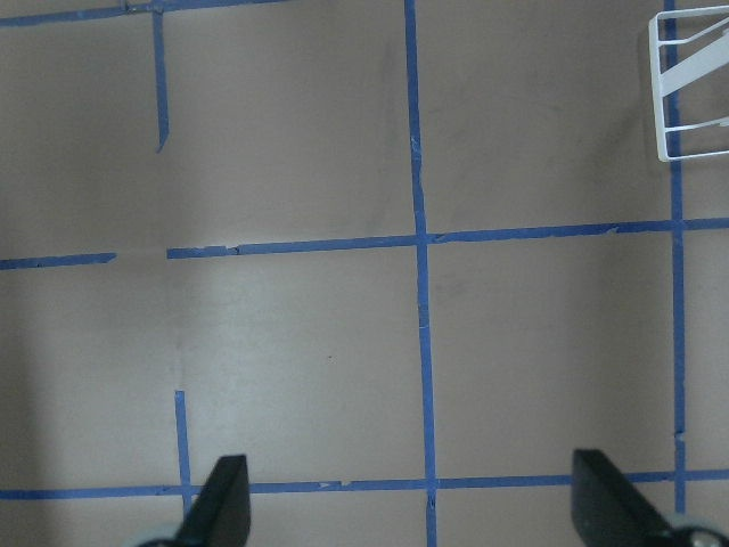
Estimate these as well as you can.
3D distance between pixel (429, 155) and pixel (508, 76): 4 inches.
pixel (388, 95) depth from viewpoint: 20 inches.
pixel (181, 364) camera distance: 21 inches.
sensor-to-pixel (406, 468) distance: 20 inches.
pixel (508, 76) depth from viewpoint: 19 inches.
